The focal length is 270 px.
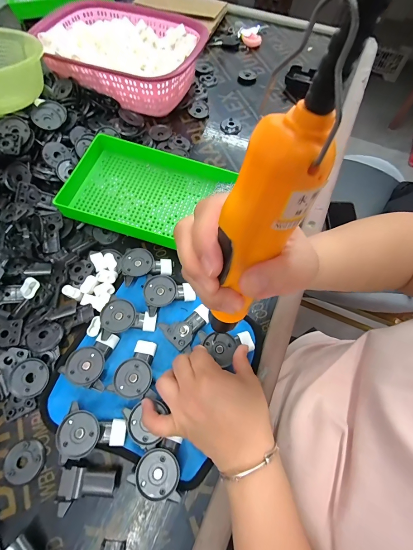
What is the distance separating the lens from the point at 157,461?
0.272m

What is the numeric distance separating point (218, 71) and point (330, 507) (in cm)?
74.9

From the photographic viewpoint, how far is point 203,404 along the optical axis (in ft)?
0.786

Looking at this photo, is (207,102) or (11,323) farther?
(207,102)

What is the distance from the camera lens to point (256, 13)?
0.690m

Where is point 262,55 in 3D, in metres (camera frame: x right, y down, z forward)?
(0.132, -0.513, 0.628)

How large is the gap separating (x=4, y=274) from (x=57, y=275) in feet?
0.195

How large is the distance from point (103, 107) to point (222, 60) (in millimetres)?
319

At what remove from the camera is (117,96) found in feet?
1.636

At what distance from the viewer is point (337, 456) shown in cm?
24.1

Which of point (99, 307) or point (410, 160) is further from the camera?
point (410, 160)

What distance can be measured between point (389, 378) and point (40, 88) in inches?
24.15

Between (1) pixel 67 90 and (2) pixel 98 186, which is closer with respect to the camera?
(2) pixel 98 186

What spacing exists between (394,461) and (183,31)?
720mm

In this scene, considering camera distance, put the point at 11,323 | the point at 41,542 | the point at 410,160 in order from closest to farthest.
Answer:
the point at 41,542
the point at 11,323
the point at 410,160

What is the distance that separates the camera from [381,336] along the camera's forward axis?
272 millimetres

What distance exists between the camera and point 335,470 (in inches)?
9.29

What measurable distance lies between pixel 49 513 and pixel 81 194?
0.394 metres

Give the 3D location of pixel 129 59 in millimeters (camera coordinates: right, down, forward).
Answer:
(-154, -428, 535)

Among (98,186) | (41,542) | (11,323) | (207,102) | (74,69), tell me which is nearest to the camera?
(41,542)

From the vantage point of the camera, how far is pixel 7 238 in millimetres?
356

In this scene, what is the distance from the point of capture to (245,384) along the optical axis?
251 mm

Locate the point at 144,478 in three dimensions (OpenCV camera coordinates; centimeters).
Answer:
(-6.2, 20.2, 26.6)
